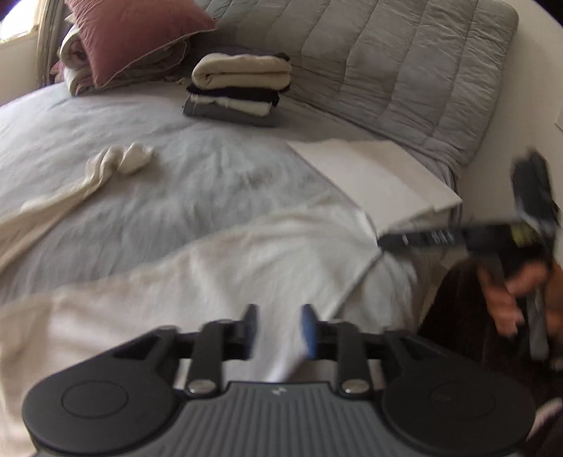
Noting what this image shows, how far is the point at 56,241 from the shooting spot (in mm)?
188

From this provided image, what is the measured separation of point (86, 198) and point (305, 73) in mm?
676

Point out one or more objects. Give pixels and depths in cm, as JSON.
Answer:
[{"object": "white garment", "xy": [229, 267], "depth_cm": 21.8}]

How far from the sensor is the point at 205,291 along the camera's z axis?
0.640ft

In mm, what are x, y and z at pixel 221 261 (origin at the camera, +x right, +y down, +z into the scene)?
(-49, 12, 221)

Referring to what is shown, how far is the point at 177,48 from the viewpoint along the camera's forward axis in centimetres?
73.0

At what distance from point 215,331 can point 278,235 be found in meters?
0.180

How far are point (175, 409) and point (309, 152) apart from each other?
429 millimetres

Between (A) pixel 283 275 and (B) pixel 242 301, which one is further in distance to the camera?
(A) pixel 283 275

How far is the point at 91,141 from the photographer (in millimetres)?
348

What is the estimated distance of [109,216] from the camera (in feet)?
0.753

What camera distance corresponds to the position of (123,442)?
0.119 ft

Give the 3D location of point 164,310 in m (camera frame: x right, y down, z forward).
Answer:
(-0.083, 0.045, 0.174)

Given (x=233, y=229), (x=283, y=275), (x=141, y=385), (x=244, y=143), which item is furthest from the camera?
(x=244, y=143)

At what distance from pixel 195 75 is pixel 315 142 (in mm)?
267

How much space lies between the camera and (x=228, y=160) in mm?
367

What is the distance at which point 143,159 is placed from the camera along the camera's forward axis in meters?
0.302

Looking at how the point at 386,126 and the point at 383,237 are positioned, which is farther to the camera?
the point at 386,126
